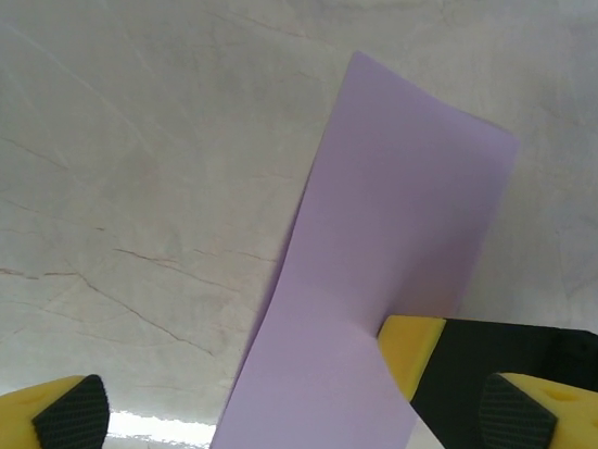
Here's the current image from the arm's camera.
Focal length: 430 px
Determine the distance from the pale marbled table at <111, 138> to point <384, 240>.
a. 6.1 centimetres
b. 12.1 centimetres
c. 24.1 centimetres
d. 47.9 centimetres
b
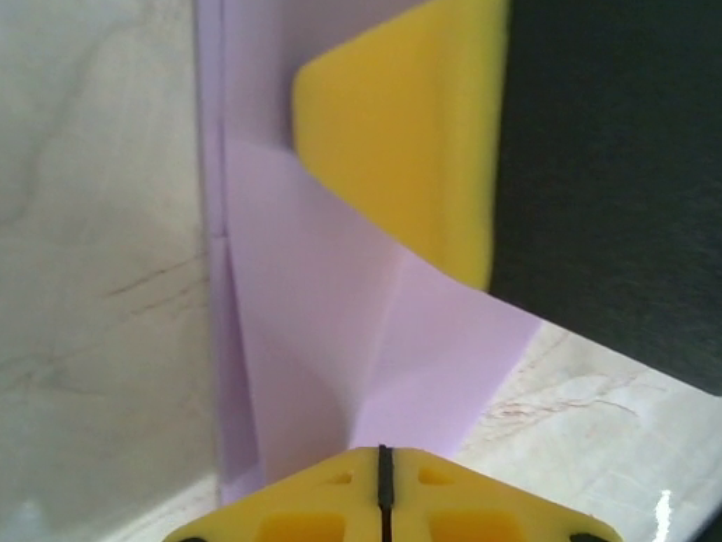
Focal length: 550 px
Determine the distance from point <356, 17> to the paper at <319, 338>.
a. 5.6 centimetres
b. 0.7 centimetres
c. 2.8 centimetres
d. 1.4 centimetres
a
